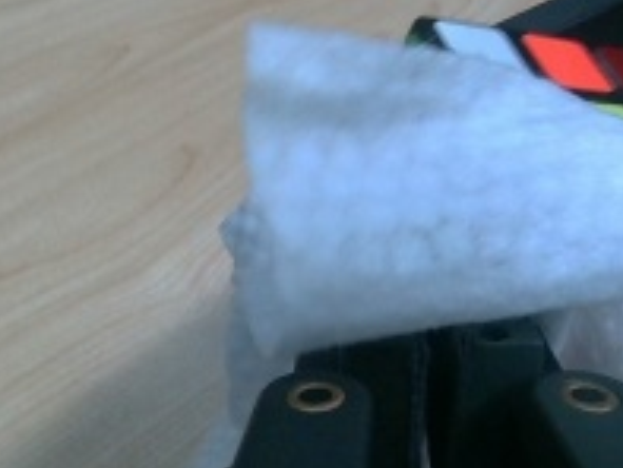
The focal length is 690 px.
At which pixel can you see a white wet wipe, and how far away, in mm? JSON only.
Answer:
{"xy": [469, 210], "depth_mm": 76}

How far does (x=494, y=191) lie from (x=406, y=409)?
2.7cm

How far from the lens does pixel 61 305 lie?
205 mm

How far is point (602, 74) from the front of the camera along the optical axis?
0.406 ft

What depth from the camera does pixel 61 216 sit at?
0.23 metres

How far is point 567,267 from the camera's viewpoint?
0.242 ft

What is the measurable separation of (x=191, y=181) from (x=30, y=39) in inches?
3.94

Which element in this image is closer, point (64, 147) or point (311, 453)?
point (311, 453)

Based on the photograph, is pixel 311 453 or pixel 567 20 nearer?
pixel 311 453

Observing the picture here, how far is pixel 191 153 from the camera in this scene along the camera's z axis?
0.26m

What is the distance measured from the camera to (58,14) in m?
0.30

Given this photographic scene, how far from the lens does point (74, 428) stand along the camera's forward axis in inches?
7.13

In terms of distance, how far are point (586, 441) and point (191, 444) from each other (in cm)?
13.9

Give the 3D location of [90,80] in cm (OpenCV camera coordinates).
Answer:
(-8.6, -6.0, 27.5)

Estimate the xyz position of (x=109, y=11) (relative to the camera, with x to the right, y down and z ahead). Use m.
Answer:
(-0.087, -0.097, 0.308)

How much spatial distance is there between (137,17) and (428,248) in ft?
0.88

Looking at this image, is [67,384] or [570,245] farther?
[67,384]

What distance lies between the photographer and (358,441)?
0.06 metres
